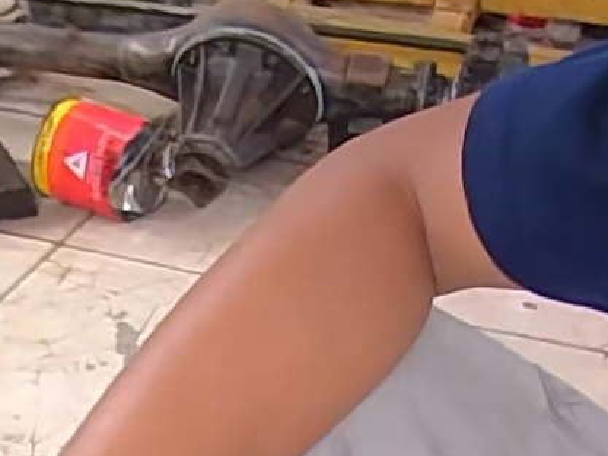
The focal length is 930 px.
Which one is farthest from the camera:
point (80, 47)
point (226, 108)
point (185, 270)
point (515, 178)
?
point (80, 47)

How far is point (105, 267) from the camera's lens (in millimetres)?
1316

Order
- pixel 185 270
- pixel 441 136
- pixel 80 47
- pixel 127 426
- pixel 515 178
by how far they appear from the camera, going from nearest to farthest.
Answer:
pixel 127 426 < pixel 515 178 < pixel 441 136 < pixel 185 270 < pixel 80 47

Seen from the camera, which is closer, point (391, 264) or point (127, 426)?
point (127, 426)

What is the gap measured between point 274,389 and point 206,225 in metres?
1.15

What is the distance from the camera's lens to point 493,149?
1.035 feet

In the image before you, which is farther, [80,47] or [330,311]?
[80,47]

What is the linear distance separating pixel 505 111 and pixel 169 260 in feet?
3.48

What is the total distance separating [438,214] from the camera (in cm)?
33.1

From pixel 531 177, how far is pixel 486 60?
1.21m

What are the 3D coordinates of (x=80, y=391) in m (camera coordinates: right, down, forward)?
(-0.251, 0.185, 1.057)

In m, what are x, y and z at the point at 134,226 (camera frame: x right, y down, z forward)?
(-0.255, -0.002, 1.417)

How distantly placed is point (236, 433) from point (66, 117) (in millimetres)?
1163

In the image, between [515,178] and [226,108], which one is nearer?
[515,178]

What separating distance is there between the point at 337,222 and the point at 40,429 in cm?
77.1

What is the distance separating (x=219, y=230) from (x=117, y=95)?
0.56 metres

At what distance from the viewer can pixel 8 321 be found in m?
1.19

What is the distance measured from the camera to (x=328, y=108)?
1586mm

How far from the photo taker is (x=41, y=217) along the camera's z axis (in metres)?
1.43

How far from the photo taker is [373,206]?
13.01 inches

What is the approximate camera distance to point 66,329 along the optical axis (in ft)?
3.86

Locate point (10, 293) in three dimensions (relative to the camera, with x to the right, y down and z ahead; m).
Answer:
(-0.387, 0.087, 1.245)

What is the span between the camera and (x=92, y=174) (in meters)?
1.36
